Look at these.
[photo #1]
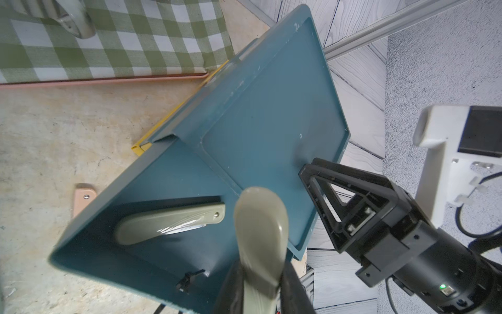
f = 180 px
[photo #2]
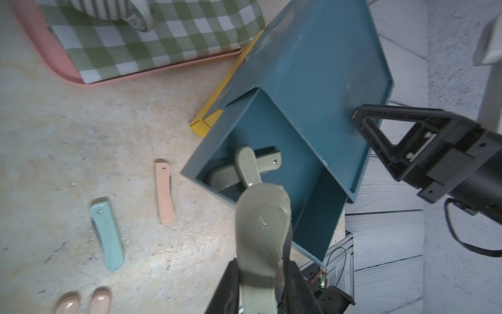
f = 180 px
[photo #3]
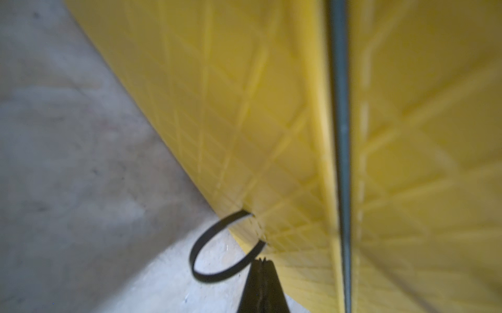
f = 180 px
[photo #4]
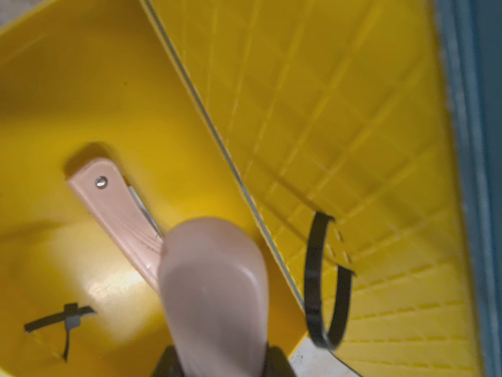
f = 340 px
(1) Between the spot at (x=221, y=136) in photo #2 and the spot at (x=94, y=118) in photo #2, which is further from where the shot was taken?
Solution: the spot at (x=94, y=118) in photo #2
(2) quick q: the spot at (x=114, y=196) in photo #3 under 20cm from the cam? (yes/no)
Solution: yes
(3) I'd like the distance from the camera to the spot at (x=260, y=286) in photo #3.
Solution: 7.2cm
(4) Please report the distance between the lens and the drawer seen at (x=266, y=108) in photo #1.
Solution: 15.5cm
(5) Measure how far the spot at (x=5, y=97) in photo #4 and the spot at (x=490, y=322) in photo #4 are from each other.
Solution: 17.1cm
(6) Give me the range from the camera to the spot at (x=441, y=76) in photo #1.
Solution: 41.8cm
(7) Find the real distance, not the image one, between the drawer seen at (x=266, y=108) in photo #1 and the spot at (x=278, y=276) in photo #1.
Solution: 12.1cm
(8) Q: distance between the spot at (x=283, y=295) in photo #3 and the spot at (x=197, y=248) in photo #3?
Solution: 3.8cm
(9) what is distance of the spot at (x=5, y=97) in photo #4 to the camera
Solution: 12.7cm
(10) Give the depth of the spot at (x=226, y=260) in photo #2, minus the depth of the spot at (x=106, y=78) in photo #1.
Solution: 13.3cm
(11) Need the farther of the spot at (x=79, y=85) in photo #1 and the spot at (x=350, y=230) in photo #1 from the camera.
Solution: the spot at (x=79, y=85) in photo #1
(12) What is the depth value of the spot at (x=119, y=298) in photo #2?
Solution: 26.9cm
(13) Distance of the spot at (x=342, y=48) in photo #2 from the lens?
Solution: 19.0cm
